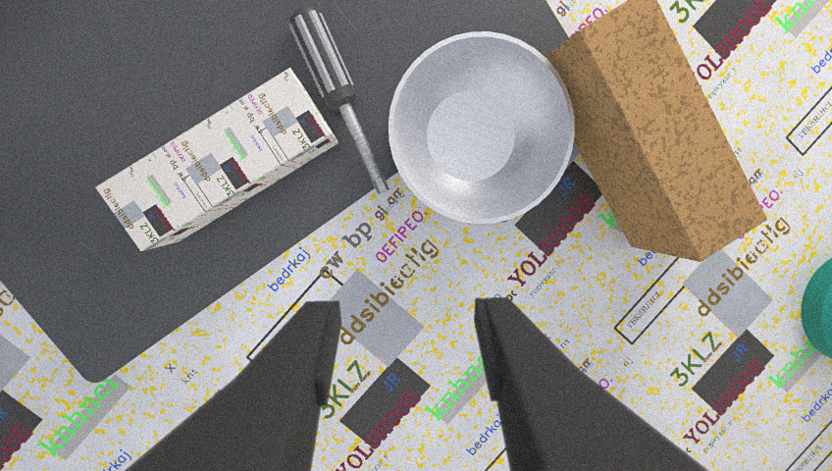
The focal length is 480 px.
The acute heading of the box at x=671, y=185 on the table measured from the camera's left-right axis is 59 deg.
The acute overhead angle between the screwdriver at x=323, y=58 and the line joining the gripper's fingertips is 67 deg.
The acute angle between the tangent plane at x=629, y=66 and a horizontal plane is 0 deg.
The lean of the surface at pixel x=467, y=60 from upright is 33 deg.
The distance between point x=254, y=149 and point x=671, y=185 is 9.4 inches.
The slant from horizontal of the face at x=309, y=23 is 7 deg.
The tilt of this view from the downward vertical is 7 deg.
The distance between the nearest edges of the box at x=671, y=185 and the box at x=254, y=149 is 5.7 inches.
